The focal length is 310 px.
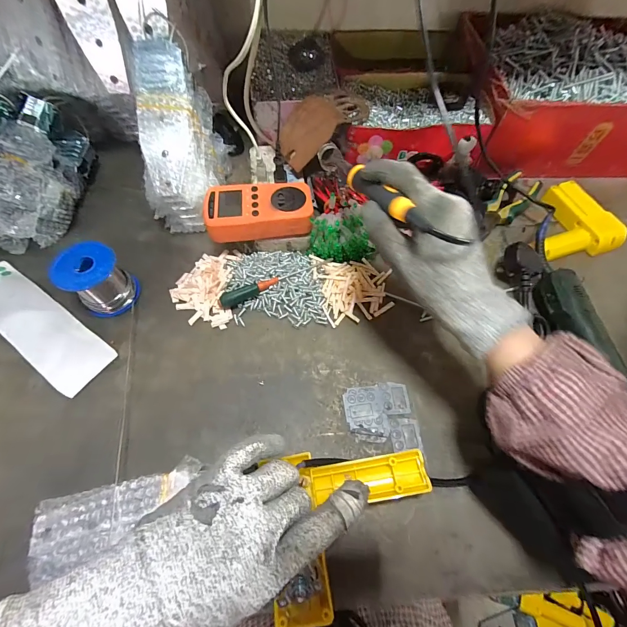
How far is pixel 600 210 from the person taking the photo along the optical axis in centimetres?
43.5

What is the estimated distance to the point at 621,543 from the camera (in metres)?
0.192

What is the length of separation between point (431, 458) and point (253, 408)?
185mm

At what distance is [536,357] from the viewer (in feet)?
0.710

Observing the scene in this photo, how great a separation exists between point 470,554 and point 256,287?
0.335 m

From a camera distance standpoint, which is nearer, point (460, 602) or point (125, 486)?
point (125, 486)

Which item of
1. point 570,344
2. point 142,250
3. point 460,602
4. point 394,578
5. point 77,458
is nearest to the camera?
point 570,344

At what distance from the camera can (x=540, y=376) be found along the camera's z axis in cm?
21.1

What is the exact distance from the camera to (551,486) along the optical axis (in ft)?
0.750

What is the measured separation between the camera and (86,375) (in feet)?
1.098

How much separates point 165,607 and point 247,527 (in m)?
0.052

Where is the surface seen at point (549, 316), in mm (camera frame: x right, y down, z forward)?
(275, 4, 367)

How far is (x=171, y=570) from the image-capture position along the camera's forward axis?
6.71 inches

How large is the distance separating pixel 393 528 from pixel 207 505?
18.0 cm

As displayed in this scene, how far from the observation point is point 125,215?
0.452 metres

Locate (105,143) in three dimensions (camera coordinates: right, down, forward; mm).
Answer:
(-352, -288, 533)

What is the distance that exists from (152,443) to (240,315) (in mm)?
158

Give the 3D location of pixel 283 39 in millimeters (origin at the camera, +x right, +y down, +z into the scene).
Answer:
(-51, -460, 528)

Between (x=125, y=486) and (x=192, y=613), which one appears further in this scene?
(x=125, y=486)

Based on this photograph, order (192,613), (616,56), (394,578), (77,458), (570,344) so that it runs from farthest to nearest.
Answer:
(616,56) → (77,458) → (394,578) → (570,344) → (192,613)

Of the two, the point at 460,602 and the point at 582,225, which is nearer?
the point at 582,225

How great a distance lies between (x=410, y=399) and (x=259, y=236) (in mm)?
255

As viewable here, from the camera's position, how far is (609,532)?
0.201 metres
